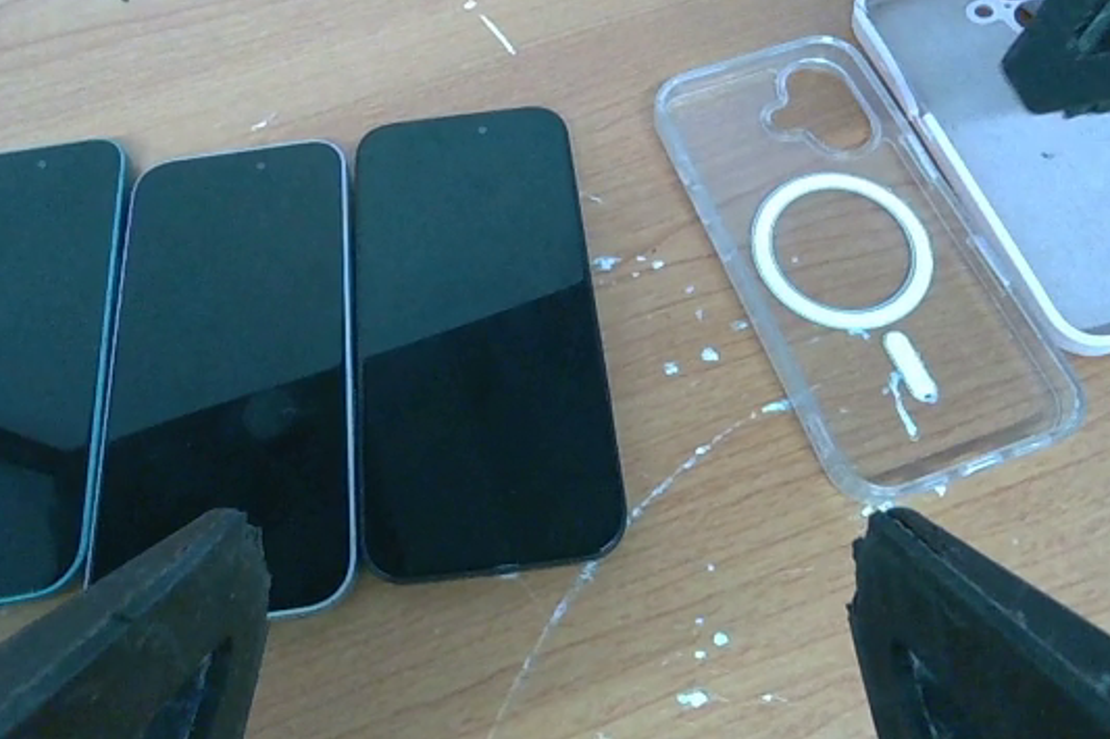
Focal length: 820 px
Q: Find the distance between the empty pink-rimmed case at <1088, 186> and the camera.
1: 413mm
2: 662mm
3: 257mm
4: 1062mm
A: 3
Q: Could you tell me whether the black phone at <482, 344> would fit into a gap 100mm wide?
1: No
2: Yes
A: 2
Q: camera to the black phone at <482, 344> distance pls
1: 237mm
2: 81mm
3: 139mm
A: 1
